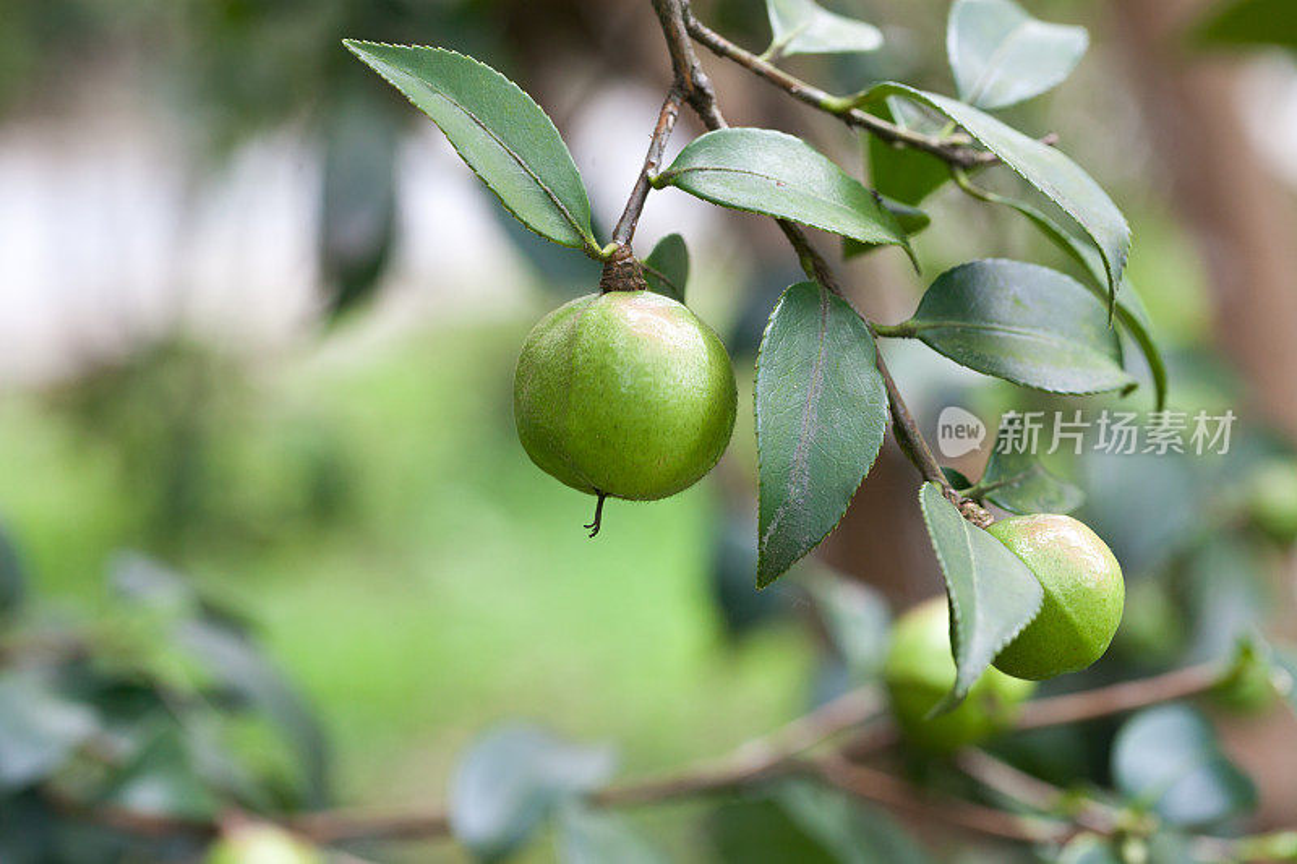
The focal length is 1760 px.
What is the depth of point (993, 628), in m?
0.237
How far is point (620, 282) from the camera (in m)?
0.270
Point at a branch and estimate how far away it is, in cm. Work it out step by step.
Pixel: (837, 106)
Opposite edges: (688, 31), (993, 164)
Apparent size = sqrt((993 - 688)^2 + (164 - 31)^2) = 333 px
Real size ≈ 5.3 cm
Distance from the camera = focal length * real size / apparent size = 1760 * 5.3 / 333 = 28.0 cm
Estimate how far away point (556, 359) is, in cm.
26.3
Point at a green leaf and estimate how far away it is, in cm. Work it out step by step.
Pixel: (813, 422)
Opposite edges: (777, 577), (829, 292)
Apparent size = sqrt((829 - 777)^2 + (577 - 292)^2) = 290 px
Real size ≈ 4.2 cm
Distance from the camera = focal length * real size / apparent size = 1760 * 4.2 / 290 = 25.5 cm
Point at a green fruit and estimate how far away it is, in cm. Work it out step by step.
Pixel: (624, 396)
Opposite edges: (516, 373), (733, 419)
Apparent size = sqrt((733 - 516)^2 + (419 - 373)^2) = 222 px
Real size ≈ 3.3 cm
Distance from the camera = focal length * real size / apparent size = 1760 * 3.3 / 222 = 26.2 cm
